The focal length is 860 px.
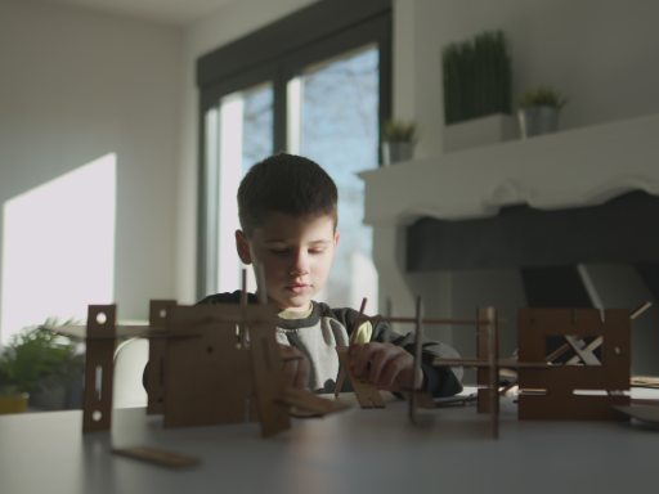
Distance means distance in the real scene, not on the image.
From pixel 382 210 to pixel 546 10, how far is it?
0.89 m

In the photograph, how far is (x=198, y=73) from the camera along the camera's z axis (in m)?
5.24

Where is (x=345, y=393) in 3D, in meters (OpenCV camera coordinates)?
(0.02, 0.19, 1.12)

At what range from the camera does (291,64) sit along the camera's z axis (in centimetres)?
446

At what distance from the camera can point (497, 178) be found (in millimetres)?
2642

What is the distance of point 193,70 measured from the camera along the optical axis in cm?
535

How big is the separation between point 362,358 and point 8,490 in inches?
17.0

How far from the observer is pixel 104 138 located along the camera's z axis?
5154 millimetres

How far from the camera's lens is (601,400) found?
0.78 meters

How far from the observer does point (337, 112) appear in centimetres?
424

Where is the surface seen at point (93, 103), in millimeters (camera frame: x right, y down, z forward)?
(-1406, -855, 5132)

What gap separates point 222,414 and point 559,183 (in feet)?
6.20

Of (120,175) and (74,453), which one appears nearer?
(74,453)

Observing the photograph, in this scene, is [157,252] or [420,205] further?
[157,252]

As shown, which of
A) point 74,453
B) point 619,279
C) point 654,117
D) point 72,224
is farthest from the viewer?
point 72,224

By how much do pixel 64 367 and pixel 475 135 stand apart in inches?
67.4

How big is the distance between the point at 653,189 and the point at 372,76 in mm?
2014

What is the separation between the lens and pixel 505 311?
316 centimetres

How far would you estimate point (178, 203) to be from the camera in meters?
5.42

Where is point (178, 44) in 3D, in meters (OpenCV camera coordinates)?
(-0.96, -1.29, 5.48)

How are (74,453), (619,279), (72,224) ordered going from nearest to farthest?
(74,453), (619,279), (72,224)

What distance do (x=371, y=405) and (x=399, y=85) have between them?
9.74 feet

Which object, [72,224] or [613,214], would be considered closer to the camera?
[613,214]
